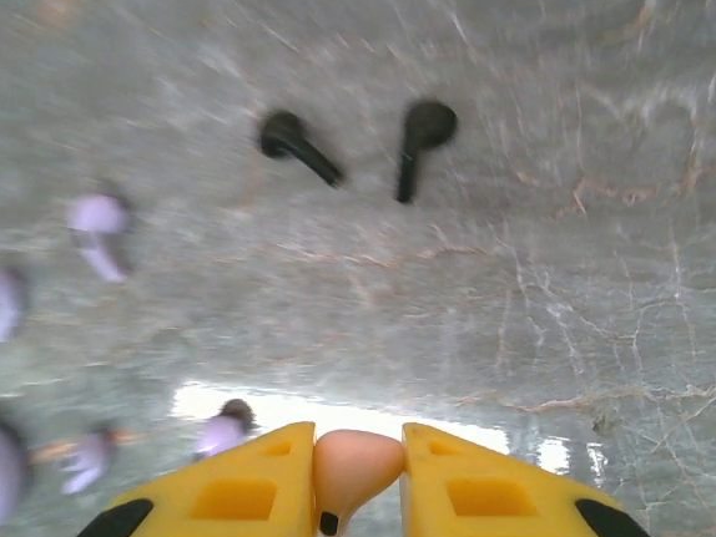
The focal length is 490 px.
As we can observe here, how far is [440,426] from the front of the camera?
17.0 centimetres

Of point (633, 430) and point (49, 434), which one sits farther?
point (49, 434)

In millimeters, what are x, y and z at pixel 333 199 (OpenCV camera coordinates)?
(-8, -23, 165)

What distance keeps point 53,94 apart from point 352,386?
0.156 meters

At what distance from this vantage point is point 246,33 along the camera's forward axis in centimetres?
16.2

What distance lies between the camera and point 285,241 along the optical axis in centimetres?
17.1

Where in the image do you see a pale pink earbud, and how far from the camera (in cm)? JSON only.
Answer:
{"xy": [357, 470], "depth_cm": 9.0}

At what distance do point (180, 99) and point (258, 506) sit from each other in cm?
14.5

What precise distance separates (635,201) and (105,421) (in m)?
0.213

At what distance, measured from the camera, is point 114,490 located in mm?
206

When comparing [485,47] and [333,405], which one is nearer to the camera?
[485,47]

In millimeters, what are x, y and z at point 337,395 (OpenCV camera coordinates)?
(-7, 46, 176)

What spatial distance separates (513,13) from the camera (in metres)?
0.144

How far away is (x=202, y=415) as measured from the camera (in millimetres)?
190

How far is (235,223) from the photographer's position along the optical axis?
0.174 meters

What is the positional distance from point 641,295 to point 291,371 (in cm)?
12.0

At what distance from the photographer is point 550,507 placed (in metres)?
0.061
